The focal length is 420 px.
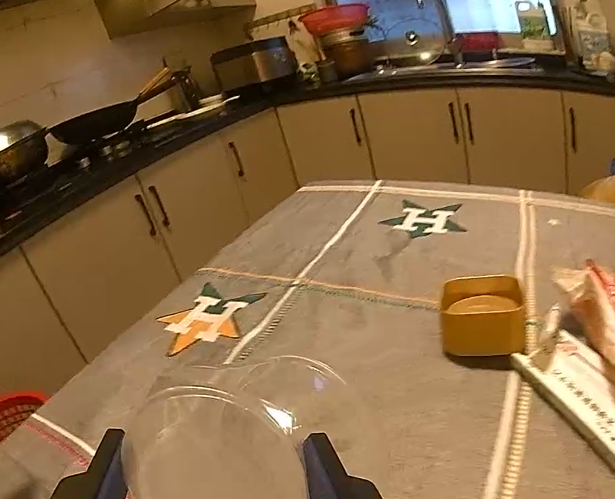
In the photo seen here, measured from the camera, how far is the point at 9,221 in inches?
32.06

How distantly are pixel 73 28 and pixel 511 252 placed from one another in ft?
5.750

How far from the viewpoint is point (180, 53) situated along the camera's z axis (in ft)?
6.178

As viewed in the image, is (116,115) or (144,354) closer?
(144,354)

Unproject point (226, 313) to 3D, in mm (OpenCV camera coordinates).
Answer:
(-74, 58, 372)

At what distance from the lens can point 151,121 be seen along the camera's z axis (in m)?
1.643

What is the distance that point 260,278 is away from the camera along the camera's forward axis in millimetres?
420

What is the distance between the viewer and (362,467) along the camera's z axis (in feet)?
0.689

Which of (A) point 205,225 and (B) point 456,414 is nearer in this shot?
(B) point 456,414

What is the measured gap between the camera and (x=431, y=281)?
1.192ft

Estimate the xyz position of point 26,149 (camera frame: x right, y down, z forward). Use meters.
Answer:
(-0.760, -0.326, 0.956)

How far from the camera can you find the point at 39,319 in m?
0.812

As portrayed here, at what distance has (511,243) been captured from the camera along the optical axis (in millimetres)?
401

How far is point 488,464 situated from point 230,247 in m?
0.382

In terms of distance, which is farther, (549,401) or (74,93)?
(74,93)

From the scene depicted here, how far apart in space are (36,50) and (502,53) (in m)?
1.868

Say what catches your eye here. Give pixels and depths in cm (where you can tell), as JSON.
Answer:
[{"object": "flat white packet", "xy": [594, 400]}, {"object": "black counter", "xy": [86, 177], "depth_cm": 97.9}, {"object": "grey tablecloth", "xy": [357, 339], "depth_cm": 31.1}, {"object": "clear plastic cup", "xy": [222, 468]}, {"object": "red-and-white wrapper", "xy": [607, 319]}, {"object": "yellow square container", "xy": [482, 312]}]

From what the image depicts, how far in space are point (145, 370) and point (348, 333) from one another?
0.170 meters
